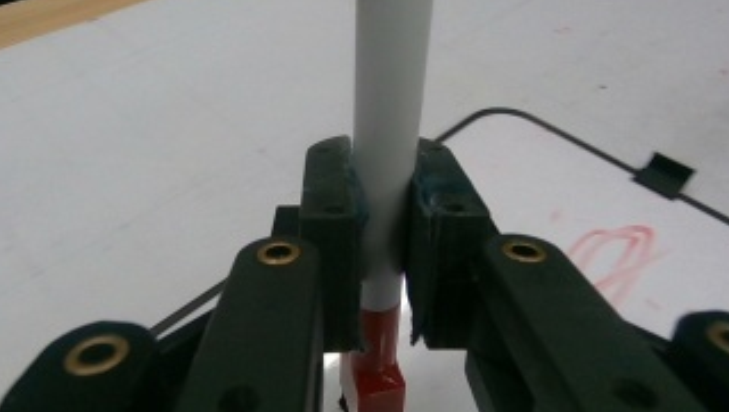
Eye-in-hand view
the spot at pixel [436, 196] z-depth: 3.3 inches
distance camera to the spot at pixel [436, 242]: 3.1 inches
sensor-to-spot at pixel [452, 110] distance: 8.8 inches
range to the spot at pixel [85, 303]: 5.8 inches
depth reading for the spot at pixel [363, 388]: 4.0 inches
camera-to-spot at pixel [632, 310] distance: 5.9 inches
